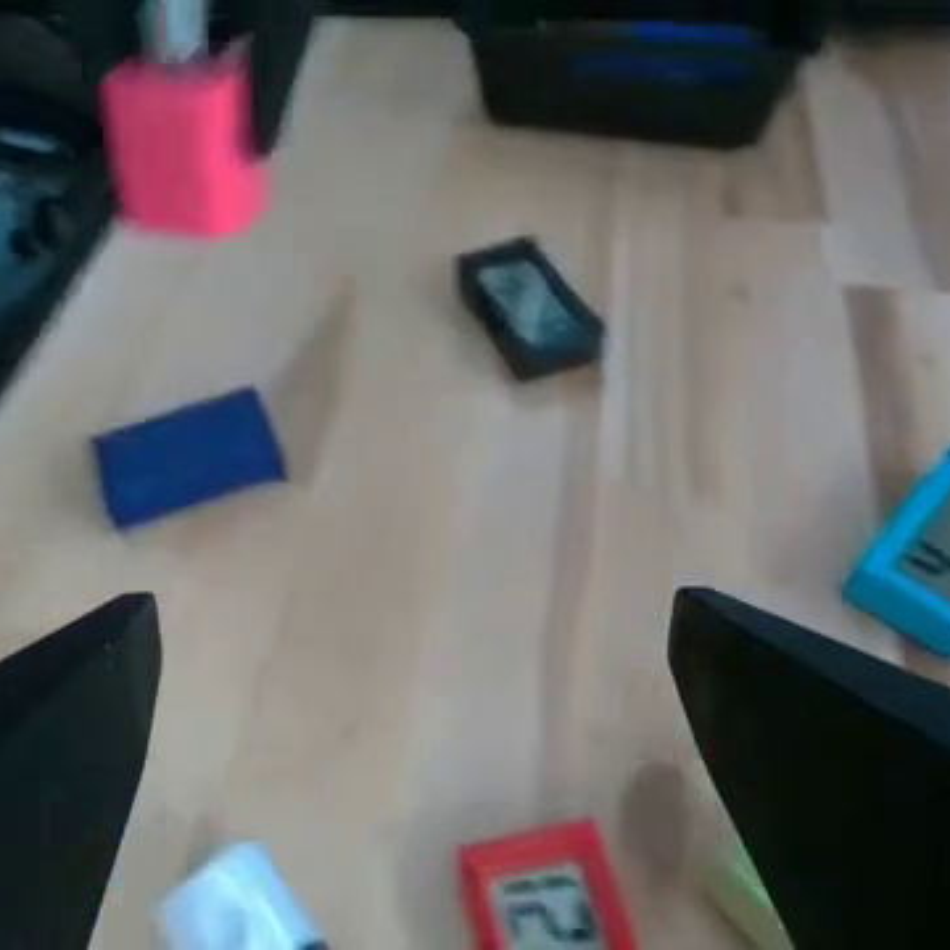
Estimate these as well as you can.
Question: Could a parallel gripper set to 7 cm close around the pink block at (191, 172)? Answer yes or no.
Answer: Yes.

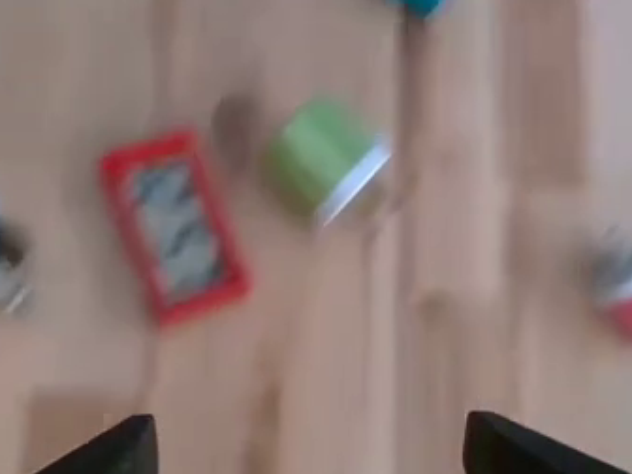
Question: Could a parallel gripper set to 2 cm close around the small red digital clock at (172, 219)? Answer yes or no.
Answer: No.

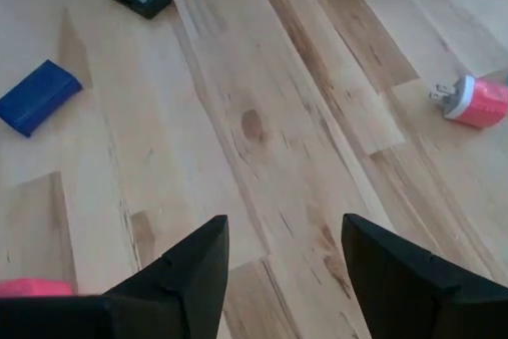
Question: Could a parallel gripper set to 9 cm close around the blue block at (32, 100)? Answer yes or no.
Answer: Yes.

